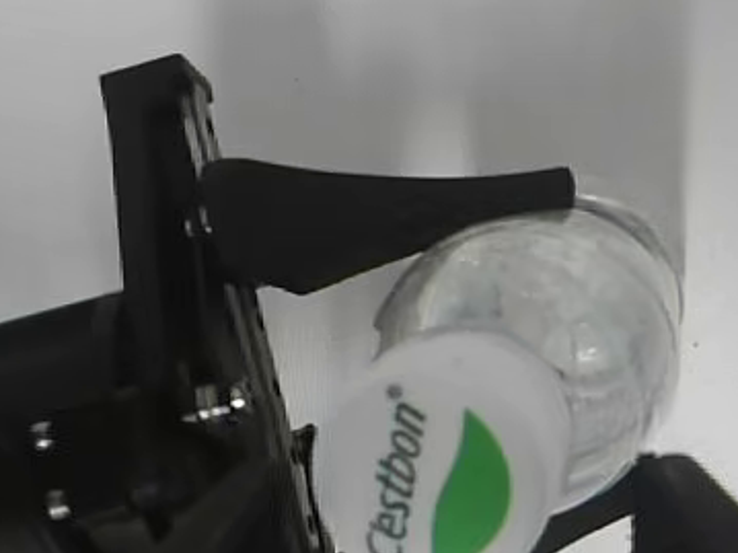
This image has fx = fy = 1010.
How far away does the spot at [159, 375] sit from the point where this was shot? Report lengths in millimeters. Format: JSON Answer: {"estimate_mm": 193}
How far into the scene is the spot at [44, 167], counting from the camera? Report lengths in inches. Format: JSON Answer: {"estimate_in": 13.6}
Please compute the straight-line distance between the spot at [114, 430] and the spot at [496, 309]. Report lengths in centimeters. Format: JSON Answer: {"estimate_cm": 7.2}
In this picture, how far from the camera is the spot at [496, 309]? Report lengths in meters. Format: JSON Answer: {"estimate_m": 0.178}
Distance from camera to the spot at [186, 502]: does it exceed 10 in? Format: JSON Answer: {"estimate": false}
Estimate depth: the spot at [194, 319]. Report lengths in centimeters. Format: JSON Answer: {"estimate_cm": 20.6}
